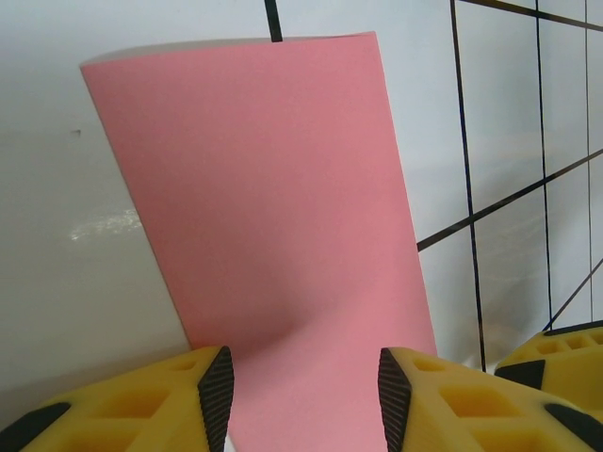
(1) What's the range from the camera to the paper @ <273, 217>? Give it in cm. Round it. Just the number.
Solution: 11
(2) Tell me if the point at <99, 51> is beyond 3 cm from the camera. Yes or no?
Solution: Yes
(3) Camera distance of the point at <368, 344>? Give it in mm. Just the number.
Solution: 134
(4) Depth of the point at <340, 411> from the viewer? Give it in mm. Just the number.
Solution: 126
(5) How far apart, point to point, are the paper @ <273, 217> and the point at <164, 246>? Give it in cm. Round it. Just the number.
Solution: 3
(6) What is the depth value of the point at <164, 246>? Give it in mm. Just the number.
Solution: 86
